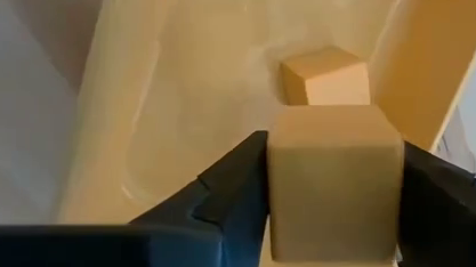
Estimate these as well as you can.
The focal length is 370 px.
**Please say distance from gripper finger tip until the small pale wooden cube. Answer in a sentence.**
It measures 2.7 centimeters.

